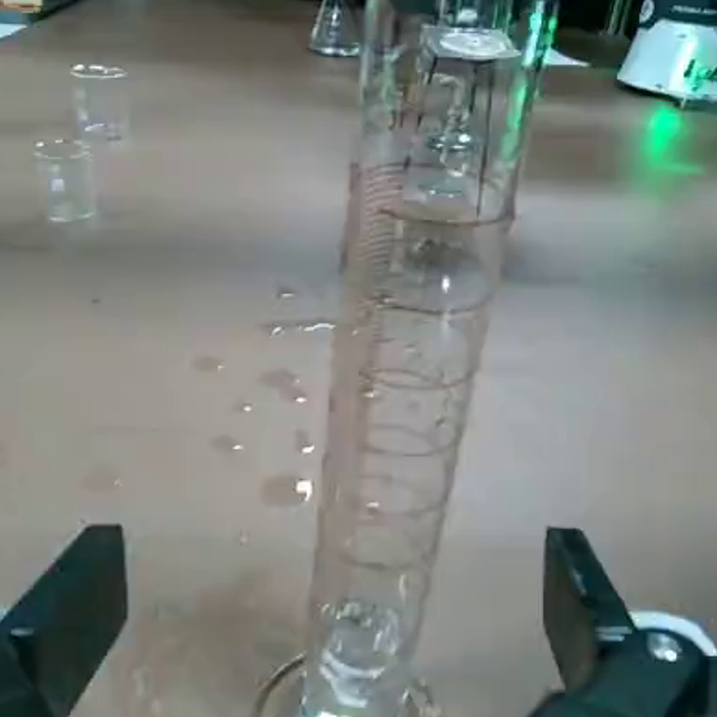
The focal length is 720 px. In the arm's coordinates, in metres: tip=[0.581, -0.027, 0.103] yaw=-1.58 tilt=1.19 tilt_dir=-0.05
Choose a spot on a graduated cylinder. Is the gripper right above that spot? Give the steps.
Graduated cylinder: pixel (411, 352)
Going straight down, the gripper lands at: (326, 685)
Error right in the picture: about 0.011 m
Error up in the picture: about 0.006 m
Picture right, in the arm's axes = (cos(yaw), sin(yaw)) = (cos(-1.58), sin(-1.58)) = (-0.009, -1.000)
Picture up, in the arm's axes = (-sin(yaw), cos(yaw)) = (1.000, -0.009)
Move = error right * picture right + error up * picture up = 0.011 * (-0.009, -1.000) + 0.006 * (1.000, -0.009) = (0.006, -0.011) m
Target = tip + move = (0.581, -0.027) + (0.006, -0.011) = (0.587, -0.038) m
Distance to move = sqrt(0.006^2 + (-0.011)^2) = 0.013 m
Lined up (within 0.02 m)? 0.013 < 0.02, so yes
